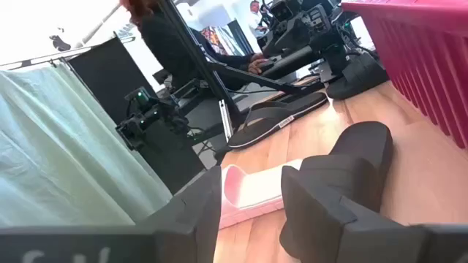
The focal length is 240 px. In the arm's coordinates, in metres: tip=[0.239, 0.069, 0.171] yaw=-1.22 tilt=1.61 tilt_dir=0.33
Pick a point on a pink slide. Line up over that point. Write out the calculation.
Pink slide: at (248, 191)
Spot straight below the gripper: below the picture
Error right in the picture ≈ -0.075 m
Error up in the picture ≈ 0.257 m
Picture right, in the arm's axes = (cos(yaw), sin(yaw)) = (cos(-1.22), sin(-1.22)) = (0.344, -0.939)
Picture up, in the arm's axes = (-sin(yaw), cos(yaw)) = (0.939, 0.344)
Move = error right * picture right + error up * picture up = -0.075 * (0.344, -0.939) + 0.257 * (0.939, 0.344) = (0.216, 0.159) m
Goal = tip + move = (0.239, 0.069) + (0.216, 0.159) = (0.455, 0.228) m
Distance to move = sqrt(0.216^2 + 0.159^2) = 0.268 m
Lined up before moving (within 0.02 m)? 0.268 >= 0.02, so no
